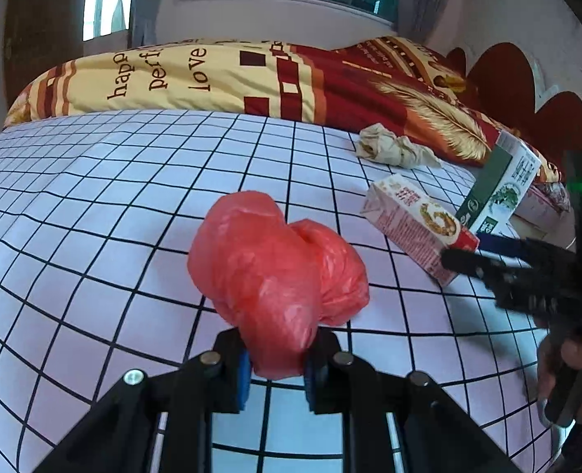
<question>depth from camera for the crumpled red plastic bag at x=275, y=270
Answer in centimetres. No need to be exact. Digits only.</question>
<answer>9</answer>
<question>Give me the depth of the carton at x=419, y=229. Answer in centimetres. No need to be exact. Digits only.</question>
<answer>19</answer>
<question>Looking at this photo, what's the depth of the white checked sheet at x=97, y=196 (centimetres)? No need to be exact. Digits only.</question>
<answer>19</answer>
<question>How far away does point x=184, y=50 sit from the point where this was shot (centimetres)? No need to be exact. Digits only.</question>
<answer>35</answer>
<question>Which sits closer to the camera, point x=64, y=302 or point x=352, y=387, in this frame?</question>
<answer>point x=352, y=387</answer>
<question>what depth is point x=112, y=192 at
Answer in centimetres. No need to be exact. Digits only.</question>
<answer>20</answer>
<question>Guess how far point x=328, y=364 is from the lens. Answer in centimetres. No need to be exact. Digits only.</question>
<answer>7</answer>
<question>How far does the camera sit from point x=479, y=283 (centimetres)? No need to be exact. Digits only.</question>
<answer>20</answer>
